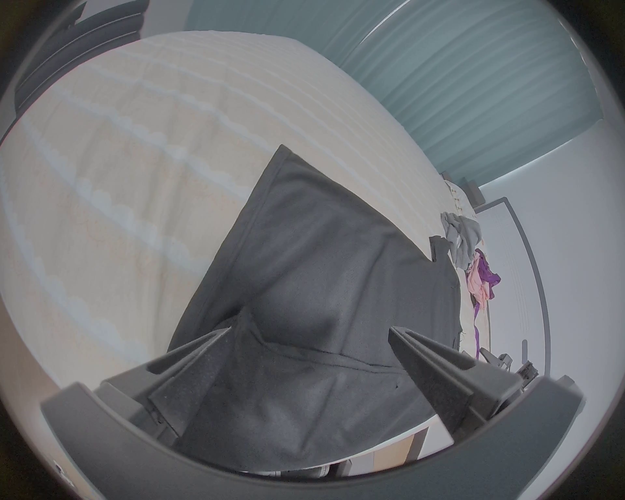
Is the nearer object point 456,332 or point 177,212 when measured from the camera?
point 177,212

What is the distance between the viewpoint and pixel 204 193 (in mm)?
127

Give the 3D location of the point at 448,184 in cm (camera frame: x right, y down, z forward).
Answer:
(120.5, -57.7, 117.9)

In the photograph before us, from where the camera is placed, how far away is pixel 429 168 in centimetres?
81.7

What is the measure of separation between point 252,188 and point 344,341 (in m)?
0.178

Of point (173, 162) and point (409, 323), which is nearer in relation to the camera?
point (173, 162)

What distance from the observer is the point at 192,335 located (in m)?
0.093

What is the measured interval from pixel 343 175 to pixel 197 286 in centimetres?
23.9

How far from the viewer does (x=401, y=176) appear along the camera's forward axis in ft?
1.357

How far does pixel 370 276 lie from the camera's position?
0.678ft

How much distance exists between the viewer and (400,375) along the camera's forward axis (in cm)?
18.6

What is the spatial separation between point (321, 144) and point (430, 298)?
0.355 metres

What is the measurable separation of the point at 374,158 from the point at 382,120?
452mm

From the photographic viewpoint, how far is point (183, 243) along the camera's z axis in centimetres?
10.8

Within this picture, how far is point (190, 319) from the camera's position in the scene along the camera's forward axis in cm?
9.6

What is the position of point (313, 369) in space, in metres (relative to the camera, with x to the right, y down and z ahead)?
(0.002, 0.105, 0.131)

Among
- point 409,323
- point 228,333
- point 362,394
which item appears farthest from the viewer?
point 409,323

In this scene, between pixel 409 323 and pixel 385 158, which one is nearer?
pixel 409 323

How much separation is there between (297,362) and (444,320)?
14.87 inches

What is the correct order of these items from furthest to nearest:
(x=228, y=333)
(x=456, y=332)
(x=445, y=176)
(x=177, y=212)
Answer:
1. (x=445, y=176)
2. (x=456, y=332)
3. (x=177, y=212)
4. (x=228, y=333)

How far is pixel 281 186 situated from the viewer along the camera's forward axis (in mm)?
170

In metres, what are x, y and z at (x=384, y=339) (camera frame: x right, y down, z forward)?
(0.094, 0.115, 0.191)

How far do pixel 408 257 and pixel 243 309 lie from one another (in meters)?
0.275
